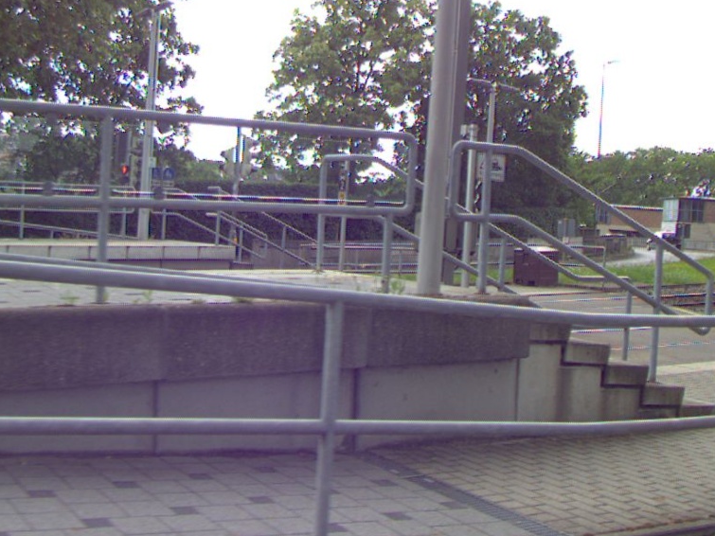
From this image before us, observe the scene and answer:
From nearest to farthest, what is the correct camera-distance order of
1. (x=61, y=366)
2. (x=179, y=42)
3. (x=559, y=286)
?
(x=61, y=366) → (x=559, y=286) → (x=179, y=42)

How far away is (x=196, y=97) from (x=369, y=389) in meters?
28.7

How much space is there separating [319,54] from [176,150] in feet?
22.6

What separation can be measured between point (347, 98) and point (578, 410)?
30.1 meters

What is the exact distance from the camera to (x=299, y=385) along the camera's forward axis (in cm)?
497

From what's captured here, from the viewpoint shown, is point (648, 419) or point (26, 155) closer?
point (648, 419)

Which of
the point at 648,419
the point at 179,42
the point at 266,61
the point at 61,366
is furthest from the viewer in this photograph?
the point at 266,61

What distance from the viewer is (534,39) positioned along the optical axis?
3971cm

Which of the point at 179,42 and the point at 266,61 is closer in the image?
the point at 179,42

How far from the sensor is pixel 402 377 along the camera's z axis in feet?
17.7

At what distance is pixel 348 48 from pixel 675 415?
34134mm

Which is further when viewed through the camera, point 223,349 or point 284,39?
point 284,39

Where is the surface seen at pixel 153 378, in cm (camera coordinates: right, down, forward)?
(-99, 51, 443)

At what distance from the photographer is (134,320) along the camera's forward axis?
4310 mm

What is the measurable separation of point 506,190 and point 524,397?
36667mm

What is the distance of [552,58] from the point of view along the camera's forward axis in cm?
4101

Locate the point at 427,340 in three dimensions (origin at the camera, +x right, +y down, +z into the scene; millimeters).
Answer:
(383, 391, 5361)

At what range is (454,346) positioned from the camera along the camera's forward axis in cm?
547

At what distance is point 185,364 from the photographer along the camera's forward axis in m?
4.50

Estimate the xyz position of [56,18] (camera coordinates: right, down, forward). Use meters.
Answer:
(-6.70, -5.32, 19.98)

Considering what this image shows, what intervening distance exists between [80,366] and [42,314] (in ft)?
1.01

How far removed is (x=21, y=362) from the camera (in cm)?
403

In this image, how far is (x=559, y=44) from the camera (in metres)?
40.4
